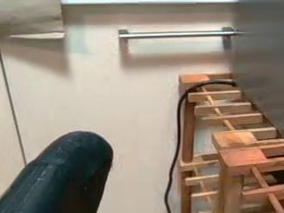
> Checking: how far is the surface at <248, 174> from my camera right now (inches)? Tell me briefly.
From where the picture was taken, the surface at <248, 174> is about 17 in away.
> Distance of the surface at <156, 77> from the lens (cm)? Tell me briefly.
The range from the camera to the surface at <156, 77> is 66 cm.
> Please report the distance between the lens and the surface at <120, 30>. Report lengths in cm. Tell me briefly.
Measured from the camera, the surface at <120, 30> is 61 cm away.
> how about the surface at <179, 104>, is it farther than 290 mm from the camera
yes
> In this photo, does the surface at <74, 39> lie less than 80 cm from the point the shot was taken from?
yes
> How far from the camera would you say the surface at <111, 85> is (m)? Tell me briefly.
The surface at <111, 85> sits 0.66 m from the camera.
